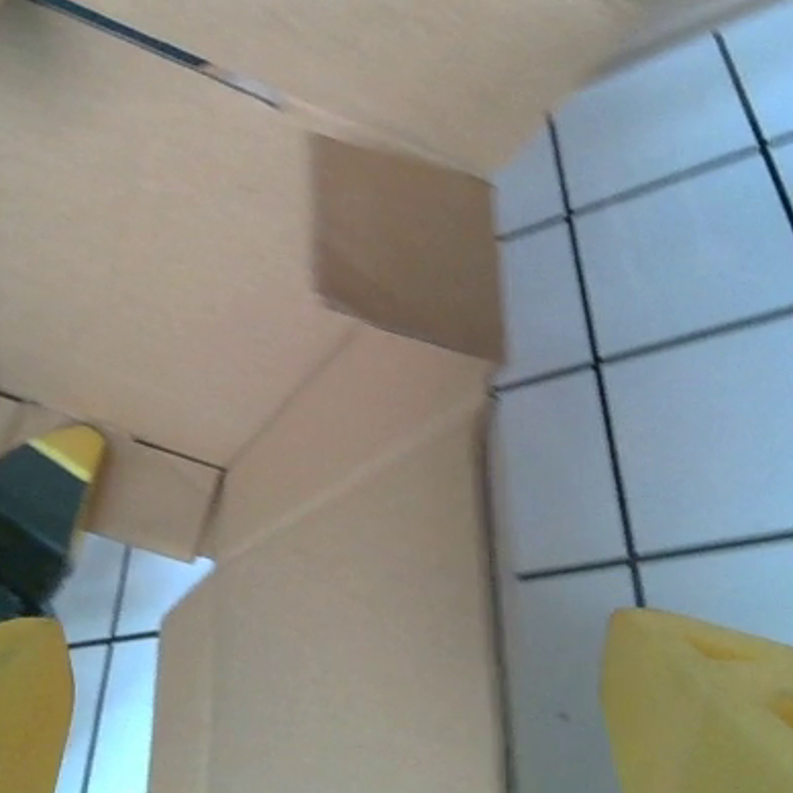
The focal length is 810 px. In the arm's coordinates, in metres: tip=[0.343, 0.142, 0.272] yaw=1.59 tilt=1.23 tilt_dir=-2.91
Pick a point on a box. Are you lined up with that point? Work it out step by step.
Box: pixel (178, 261)
Going straight down, the gripper lands: below the image
Error right in the image ≈ -0.076 m
Error up in the image ≈ 0.148 m
Image right, in the arm's axes = (cos(yaw), sin(yaw)) = (cos(1.59), sin(1.59)) = (-0.019, 1.000)
Image up, in the arm's axes = (-sin(yaw), cos(yaw)) = (-1.000, -0.019)
Move = error right × image right + error up × image up = -0.076 × (-0.019, 1.000) + 0.148 × (-1.000, -0.019) = (-0.147, -0.079) m
New position = tip + move = (0.343, 0.142) + (-0.147, -0.079) = (0.196, 0.063) m
Length of the move = √((-0.147)² + (-0.079)²) = 0.167 m
Lined up (within 0.02 m)? 0.167 ≥ 0.02, so no
